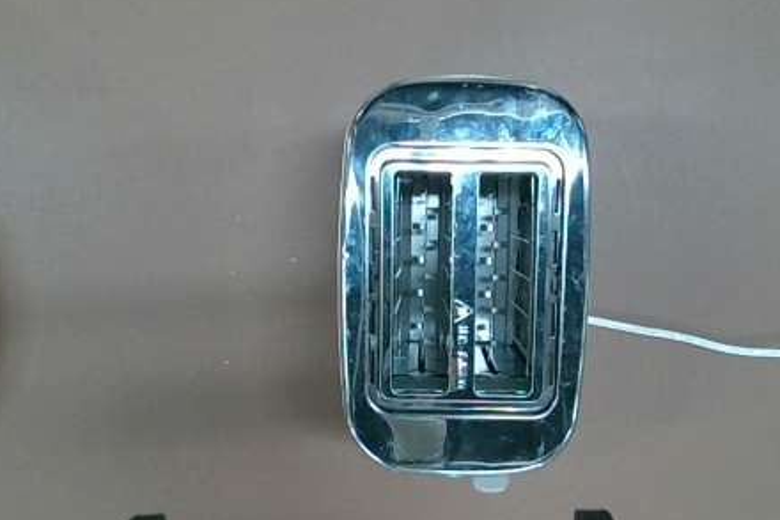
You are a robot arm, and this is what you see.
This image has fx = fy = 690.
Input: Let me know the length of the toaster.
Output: about 24.5 centimetres
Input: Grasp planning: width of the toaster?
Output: about 15.3 centimetres
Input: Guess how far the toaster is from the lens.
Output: about 42.6 centimetres
